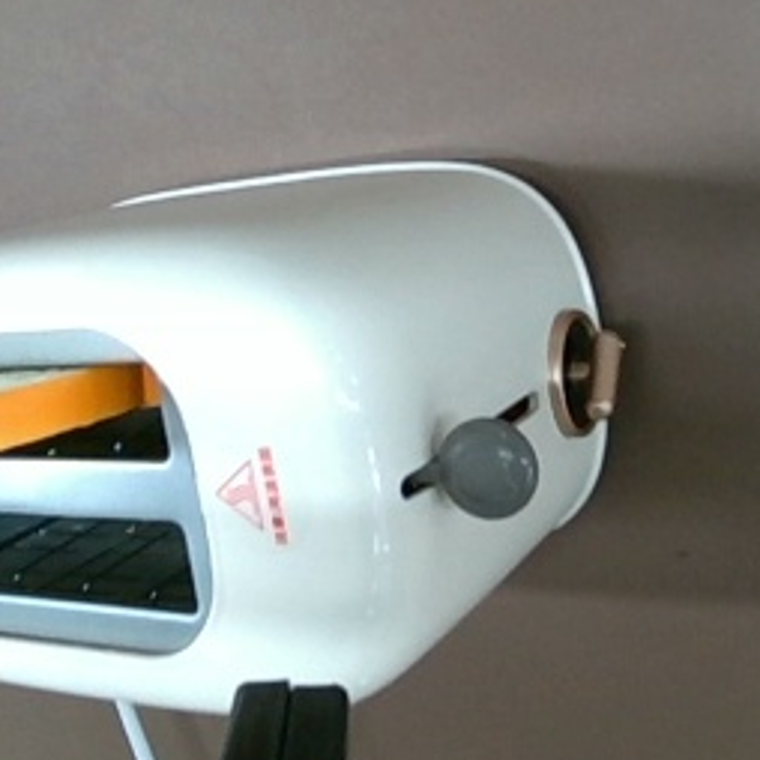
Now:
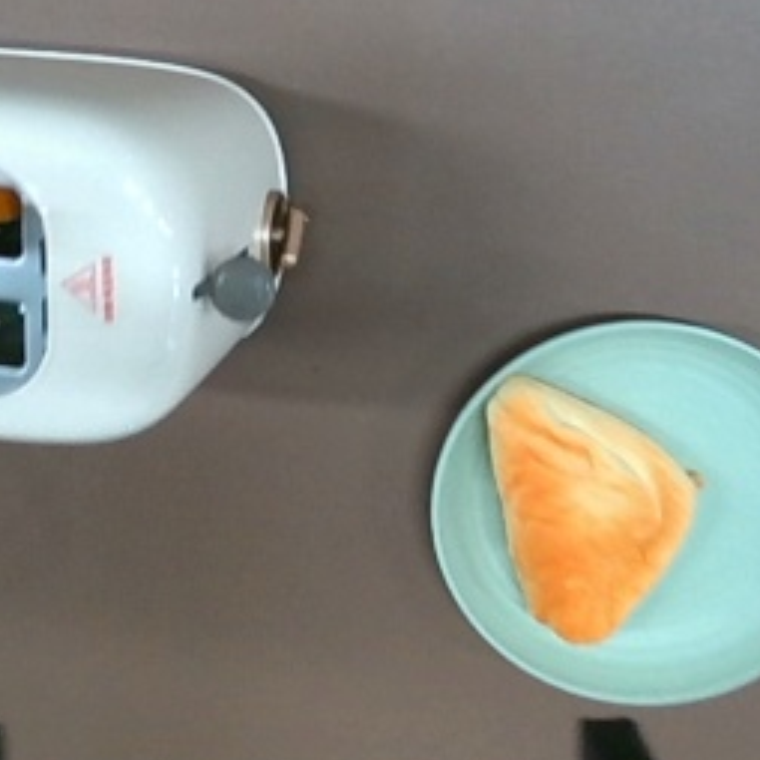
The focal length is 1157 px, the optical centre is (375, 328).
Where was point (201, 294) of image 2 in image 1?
[426, 485]
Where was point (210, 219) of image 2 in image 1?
[437, 371]
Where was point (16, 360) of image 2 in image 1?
[191, 601]
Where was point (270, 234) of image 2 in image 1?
[564, 374]
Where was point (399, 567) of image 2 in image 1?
out of view
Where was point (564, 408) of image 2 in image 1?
out of view
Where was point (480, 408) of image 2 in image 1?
out of view
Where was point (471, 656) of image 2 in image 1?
out of view
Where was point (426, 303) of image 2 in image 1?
out of view
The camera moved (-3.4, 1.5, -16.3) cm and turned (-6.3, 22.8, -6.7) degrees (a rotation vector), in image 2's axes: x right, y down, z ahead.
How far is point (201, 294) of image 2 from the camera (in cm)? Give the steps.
Same point in image 1: (426, 485)
Lens distortion: small
Without the rotation = (426, 485) rotated by (6.3, -22.8, 6.7) degrees = (-63, 338)
Shift in x = -63 − 201 = -264 px
Pixels from centre = -63 − 375 = -438 px
Depth = (focal length × move right − pixels from centre × move ahead) ÷ shift = (1157 × (-3.4) − (-438) × (-16.3)) ÷ (-264) = (-3933.8 − 7139.4) ÷ (-264) = -11073.2 ÷ (-264) = 41.9 cm
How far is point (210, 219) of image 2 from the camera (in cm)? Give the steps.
Same point in image 1: (437, 371)
Lens distortion: small
Without the rotation = (437, 371) rotated by (6.3, -22.8, 6.7) degrees = (-38, 220)
Shift in x = -38 − 210 = -248 px
Pixels from centre = -38 − 375 = -413 px
Depth = (focal length × move right − pixels from centre × move ahead) ÷ shift = (1157 × (-3.4) − (-413) × (-16.3)) ÷ (-248) = (-3933.8 − 6731.9) ÷ (-248) = -10665.7 ÷ (-248) = 43.0 cm
